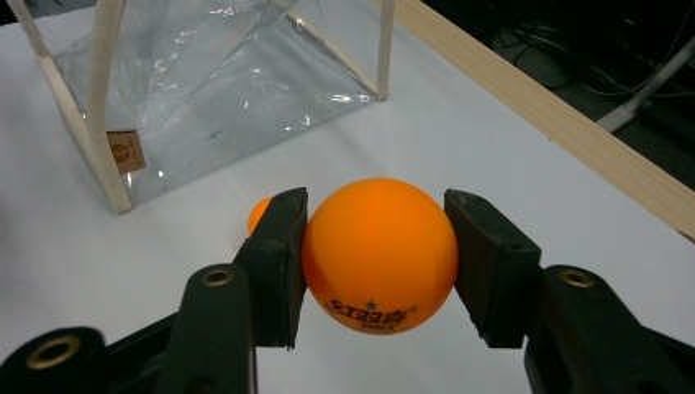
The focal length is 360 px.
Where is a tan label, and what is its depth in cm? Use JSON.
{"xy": [123, 142], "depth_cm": 23.3}
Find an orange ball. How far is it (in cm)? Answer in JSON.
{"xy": [379, 250], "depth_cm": 7.7}
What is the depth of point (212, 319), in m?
0.06
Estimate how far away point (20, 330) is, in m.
0.20
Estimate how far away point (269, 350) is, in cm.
21.1
